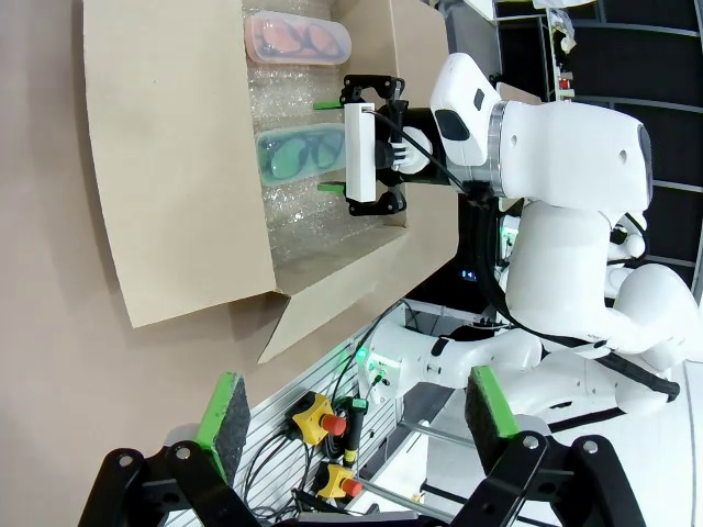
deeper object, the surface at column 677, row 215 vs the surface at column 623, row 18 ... the surface at column 677, row 215
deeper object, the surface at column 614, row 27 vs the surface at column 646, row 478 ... the surface at column 614, row 27
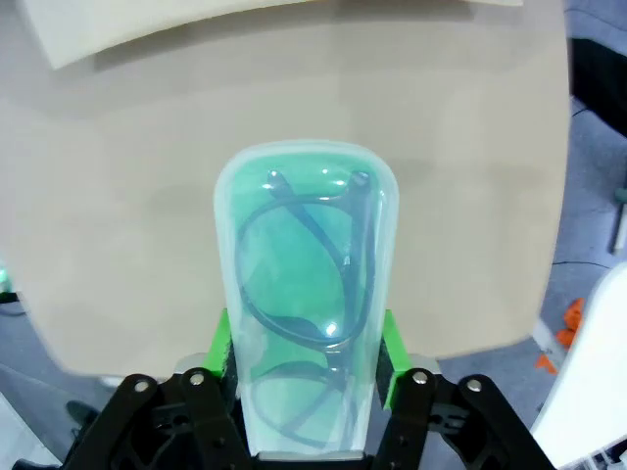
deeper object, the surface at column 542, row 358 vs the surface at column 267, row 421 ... the surface at column 542, row 358
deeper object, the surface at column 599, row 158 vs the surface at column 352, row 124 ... the surface at column 599, row 158
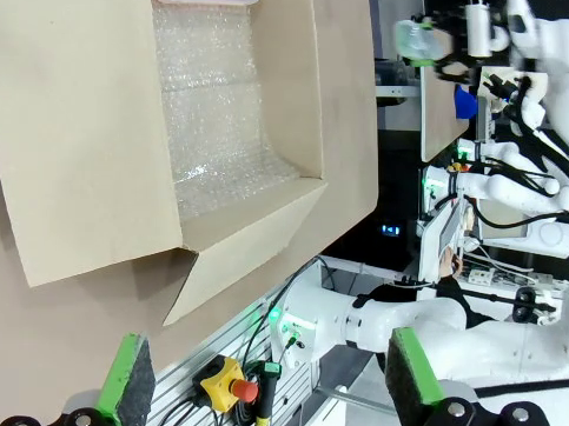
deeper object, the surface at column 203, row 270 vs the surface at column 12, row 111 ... the surface at column 203, row 270
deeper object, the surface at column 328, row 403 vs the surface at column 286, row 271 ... the surface at column 328, row 403
